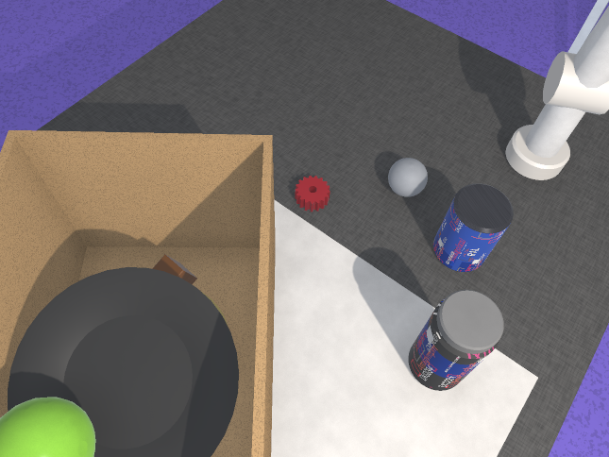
The distance from the camera to the can @ [472, 227] comes out to 24.3 inches.
Along the optical axis, the ball @ [407, 177] lies beyond the plate @ [134, 378] by 9.4 inches.
Seen from the camera, the jar @ [455, 339] lies at a depth of 19.6 inches.
The ball @ [407, 177] and the jar @ [455, 339] sit about 11.4 inches from each other.
For pixel [175, 407] versus pixel [356, 261], closer to the camera is pixel [175, 407].
Straight-line distance, the plate @ [134, 378] to the can @ [472, 227]: 16.0 inches.
Pixel [228, 319] sits 25.8 inches from the camera.
